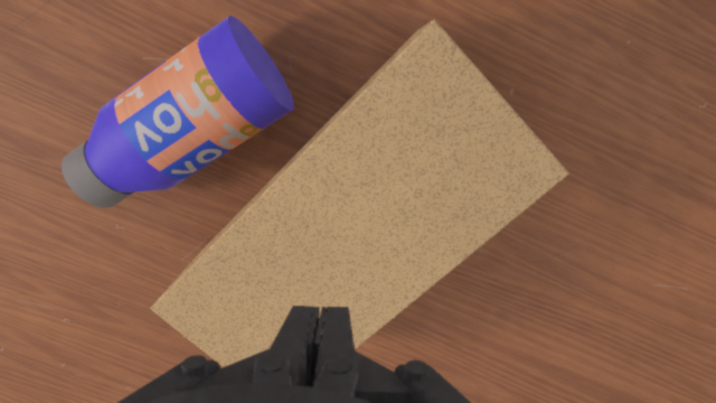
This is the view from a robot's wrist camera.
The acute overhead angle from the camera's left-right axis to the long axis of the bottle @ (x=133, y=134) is 31°.
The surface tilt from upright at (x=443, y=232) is 90°.
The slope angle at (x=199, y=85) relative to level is 10°.
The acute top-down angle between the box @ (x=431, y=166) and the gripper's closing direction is 46°.
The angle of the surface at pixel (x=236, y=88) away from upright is 79°.
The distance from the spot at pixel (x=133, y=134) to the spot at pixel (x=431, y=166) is 11.8 centimetres.
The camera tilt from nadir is 18°.
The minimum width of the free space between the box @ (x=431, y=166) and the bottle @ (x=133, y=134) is 1.5 centimetres.
